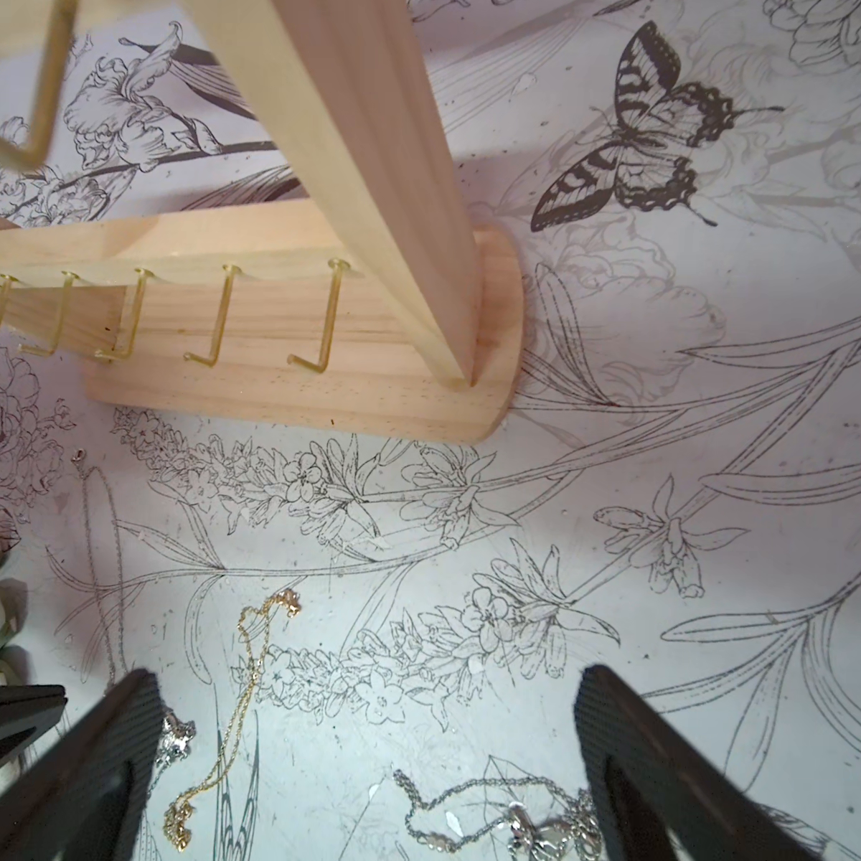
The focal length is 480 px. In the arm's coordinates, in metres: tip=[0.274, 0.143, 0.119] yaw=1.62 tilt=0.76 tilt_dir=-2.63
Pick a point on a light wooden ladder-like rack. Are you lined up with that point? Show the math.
Light wooden ladder-like rack: pixel (418, 318)
Where the gripper would land if lowered vertically: (477, 612)
Error right in the picture ≈ 0.002 m
Error up in the picture ≈ 0.085 m
Picture right, in the arm's axes = (cos(yaw), sin(yaw)) = (cos(1.62), sin(1.62)) = (-0.049, 0.999)
Picture up, in the arm's axes = (-sin(yaw), cos(yaw)) = (-0.999, -0.049)
Move = error right × picture right + error up × picture up = 0.002 × (-0.049, 0.999) + 0.085 × (-0.999, -0.049) = (-0.085, -0.002) m
Target = tip + move = (0.274, 0.143) + (-0.085, -0.002) = (0.189, 0.141) m
Distance to move = √((-0.085)² + (-0.002)²) = 0.085 m
Lined up (within 0.02 m)? 0.085 ≥ 0.02, so no
